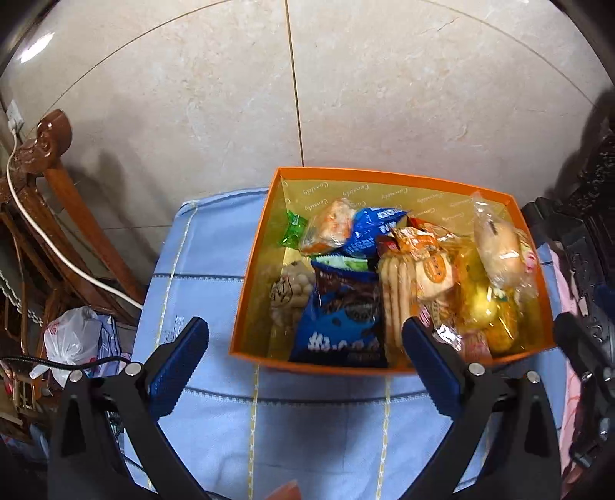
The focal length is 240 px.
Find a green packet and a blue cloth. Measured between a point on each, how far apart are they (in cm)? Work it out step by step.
Green packet: pixel (295, 228), depth ≈ 33.0 cm
Blue cloth: pixel (319, 427), depth ≈ 22.2 cm
Offset across the image ≈ 24.0 cm
Depth offset = 33.0 - 22.2 = 10.8 cm
Straight-line distance = √(offset across the image² + depth offset²) = √(24.0² + 10.8²) = 26.3 cm
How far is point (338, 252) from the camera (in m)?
0.274
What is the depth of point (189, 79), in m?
0.212
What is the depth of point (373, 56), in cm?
18.7
